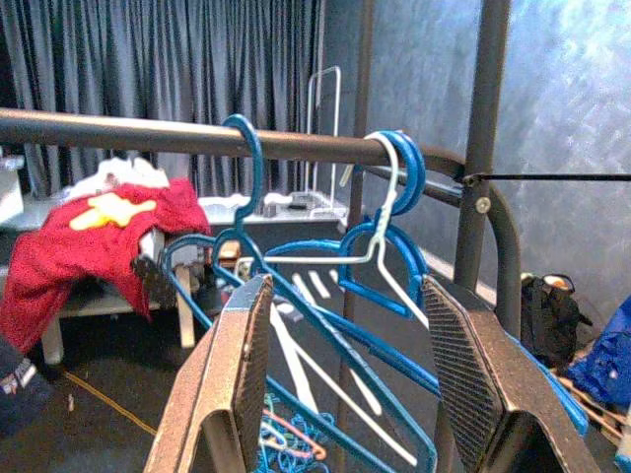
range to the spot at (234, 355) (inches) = 3.0
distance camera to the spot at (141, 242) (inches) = 49.3
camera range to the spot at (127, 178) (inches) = 65.7
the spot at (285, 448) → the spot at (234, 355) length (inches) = 45.5
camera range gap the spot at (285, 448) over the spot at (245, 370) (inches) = 39.6
